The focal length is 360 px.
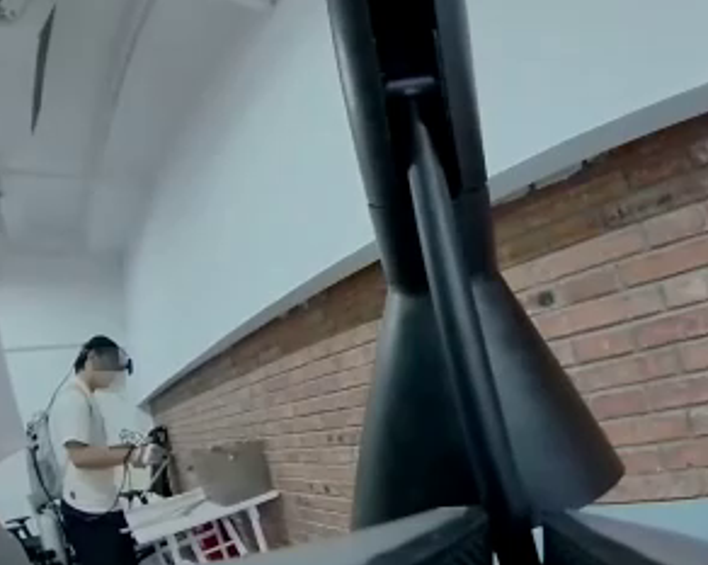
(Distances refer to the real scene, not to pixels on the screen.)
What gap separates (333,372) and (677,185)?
1066 mm

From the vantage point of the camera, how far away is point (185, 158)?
2.217 metres

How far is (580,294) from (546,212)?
184 millimetres

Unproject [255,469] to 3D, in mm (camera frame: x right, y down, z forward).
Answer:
(-478, 797, 1588)

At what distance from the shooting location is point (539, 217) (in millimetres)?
668

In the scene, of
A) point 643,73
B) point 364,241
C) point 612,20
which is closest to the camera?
point 643,73

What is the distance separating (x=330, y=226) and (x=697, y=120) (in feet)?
2.816

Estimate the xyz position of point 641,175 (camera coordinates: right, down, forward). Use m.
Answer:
(0.487, -0.214, 0.508)

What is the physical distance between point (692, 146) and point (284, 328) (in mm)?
1367

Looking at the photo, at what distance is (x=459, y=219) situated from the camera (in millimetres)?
130

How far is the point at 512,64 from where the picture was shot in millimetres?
602

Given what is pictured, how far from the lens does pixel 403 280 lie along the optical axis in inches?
5.57

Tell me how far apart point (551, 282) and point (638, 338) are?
205 mm

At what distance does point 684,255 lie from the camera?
440 millimetres

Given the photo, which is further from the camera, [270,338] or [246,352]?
[246,352]

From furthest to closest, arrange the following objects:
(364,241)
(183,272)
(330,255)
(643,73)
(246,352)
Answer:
1. (183,272)
2. (246,352)
3. (330,255)
4. (364,241)
5. (643,73)

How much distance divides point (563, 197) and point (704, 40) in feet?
1.240

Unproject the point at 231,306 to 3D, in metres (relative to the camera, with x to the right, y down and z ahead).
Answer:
(-0.481, 0.088, 1.518)

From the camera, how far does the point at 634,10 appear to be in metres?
0.423

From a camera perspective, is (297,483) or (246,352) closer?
(297,483)

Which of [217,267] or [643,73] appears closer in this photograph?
[643,73]

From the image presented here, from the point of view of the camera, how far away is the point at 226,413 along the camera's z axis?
197.9cm

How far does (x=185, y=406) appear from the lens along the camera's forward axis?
2.662 m
